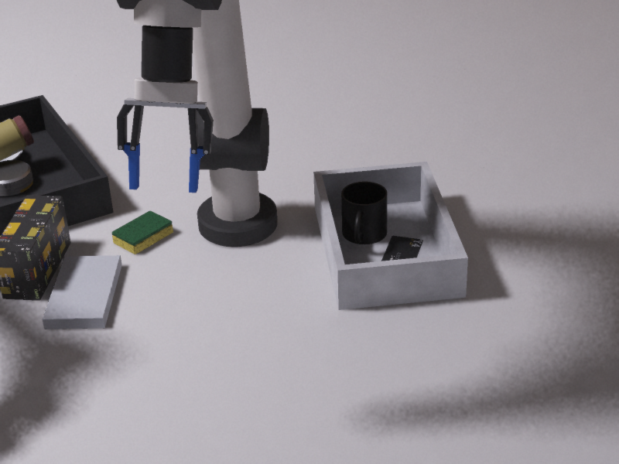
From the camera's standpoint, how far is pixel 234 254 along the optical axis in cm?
182.0

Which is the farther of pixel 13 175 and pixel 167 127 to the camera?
pixel 167 127

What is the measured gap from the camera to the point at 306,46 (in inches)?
99.33

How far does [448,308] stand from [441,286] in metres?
0.035

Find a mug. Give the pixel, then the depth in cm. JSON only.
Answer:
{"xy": [364, 213], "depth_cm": 179.3}

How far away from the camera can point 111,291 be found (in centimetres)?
171.5

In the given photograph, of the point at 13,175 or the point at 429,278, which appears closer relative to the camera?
the point at 429,278

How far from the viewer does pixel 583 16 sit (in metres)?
2.615

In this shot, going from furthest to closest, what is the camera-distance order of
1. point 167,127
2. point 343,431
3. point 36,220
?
point 167,127 → point 36,220 → point 343,431

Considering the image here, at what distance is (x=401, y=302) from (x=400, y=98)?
0.711 metres

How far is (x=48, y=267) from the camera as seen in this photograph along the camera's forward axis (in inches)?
69.35

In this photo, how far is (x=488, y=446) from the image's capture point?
56.22 inches

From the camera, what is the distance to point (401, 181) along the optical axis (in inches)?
75.16

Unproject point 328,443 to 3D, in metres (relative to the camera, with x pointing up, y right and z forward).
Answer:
(-0.280, 0.025, 1.443)

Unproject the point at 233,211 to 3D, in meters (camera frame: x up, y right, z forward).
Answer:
(0.034, -0.128, 1.830)

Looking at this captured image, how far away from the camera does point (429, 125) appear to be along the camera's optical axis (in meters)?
2.179

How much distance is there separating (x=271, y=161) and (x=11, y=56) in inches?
32.00

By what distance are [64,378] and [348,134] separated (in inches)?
32.84
